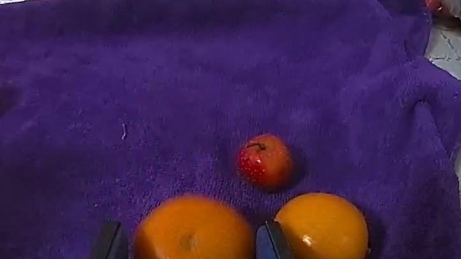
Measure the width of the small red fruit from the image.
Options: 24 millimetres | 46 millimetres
24 millimetres

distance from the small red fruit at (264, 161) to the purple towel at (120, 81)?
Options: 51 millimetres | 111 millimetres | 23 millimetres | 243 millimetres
111 millimetres

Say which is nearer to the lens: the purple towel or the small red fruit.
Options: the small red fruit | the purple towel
the small red fruit

